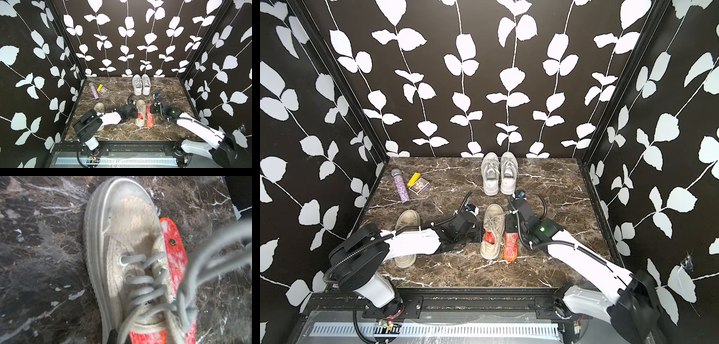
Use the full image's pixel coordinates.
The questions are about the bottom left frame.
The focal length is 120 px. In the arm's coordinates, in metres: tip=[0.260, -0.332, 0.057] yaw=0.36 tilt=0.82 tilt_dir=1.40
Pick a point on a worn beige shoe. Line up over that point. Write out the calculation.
Worn beige shoe: pixel (133, 228)
Spot straight below the gripper: (98, 323)
Gap right in the picture: about 0.020 m
Gap up in the picture: about 0.095 m
Picture right, in the arm's axes = (cos(yaw), sin(yaw)) = (cos(0.36), sin(0.36)) = (0.936, 0.352)
Picture up, in the arm's axes = (-sin(yaw), cos(yaw)) = (-0.352, 0.936)
Move = gap right * picture right + gap up * picture up = 0.020 * (0.936, 0.352) + 0.095 * (-0.352, 0.936) = (-0.015, 0.096) m
Goal = tip + move = (0.260, -0.332) + (-0.015, 0.096) = (0.245, -0.236) m
Length of the move = sqrt((-0.015)^2 + 0.096^2) = 0.097 m
Lined up already (within 0.02 m)? 0.097 >= 0.02, so no
